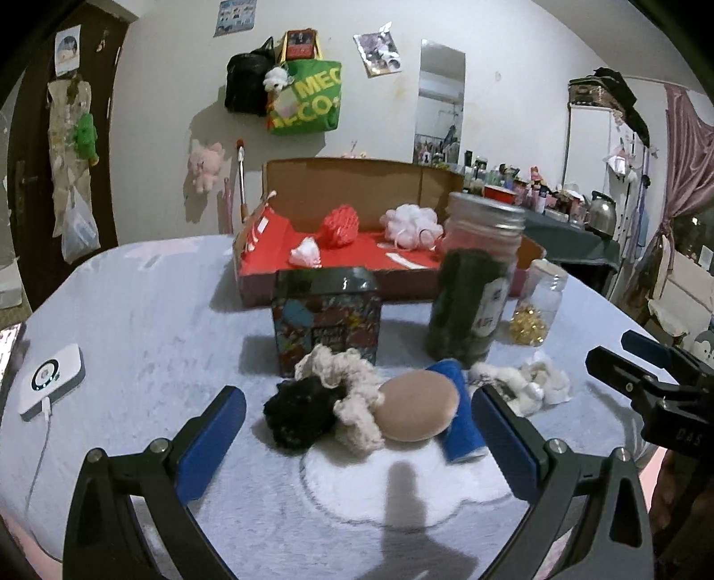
- Which of the two, the point at (404, 77) or the point at (402, 474), is further from the camera?
- the point at (404, 77)
- For this image, is the camera closer to the point at (442, 502) or not, when compared with the point at (471, 176)? (yes/no)
- yes
- Which is nearer to the camera, would you say: the point at (255, 472) or the point at (566, 276)?
- the point at (255, 472)
